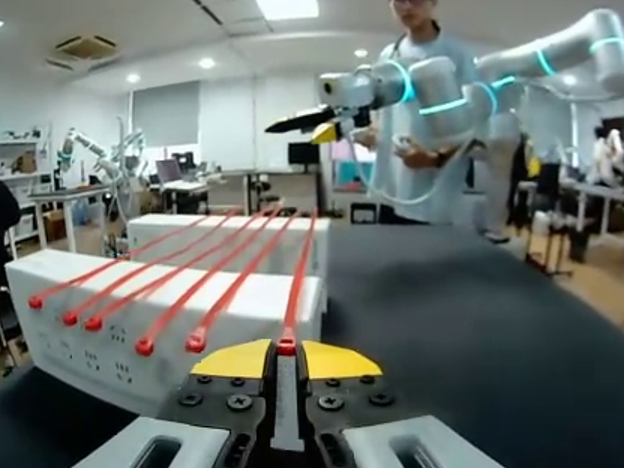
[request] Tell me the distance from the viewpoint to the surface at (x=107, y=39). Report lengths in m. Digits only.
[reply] 2.782
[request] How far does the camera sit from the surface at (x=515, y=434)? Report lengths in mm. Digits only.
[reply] 168
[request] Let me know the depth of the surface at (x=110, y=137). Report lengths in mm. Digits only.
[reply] 5023
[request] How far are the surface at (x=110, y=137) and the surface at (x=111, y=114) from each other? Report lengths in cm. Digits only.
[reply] 48.2
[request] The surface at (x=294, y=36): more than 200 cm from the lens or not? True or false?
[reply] true
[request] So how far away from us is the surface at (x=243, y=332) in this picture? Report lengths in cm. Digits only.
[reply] 16.4
